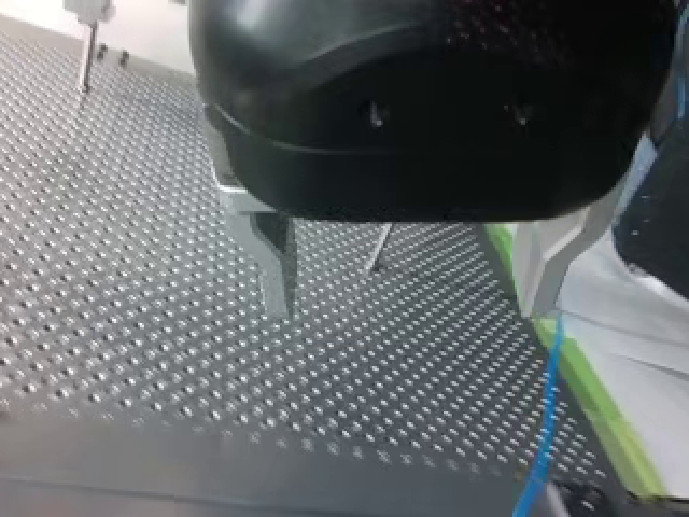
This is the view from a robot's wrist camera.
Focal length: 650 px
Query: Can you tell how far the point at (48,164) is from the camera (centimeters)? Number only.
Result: 64.8
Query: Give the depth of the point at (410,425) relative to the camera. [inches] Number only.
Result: 20.8
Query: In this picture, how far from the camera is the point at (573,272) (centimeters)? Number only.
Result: 92.9
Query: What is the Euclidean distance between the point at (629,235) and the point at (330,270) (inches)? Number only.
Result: 24.9
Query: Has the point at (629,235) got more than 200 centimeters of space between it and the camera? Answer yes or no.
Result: no
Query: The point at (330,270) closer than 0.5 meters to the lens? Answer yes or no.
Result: no
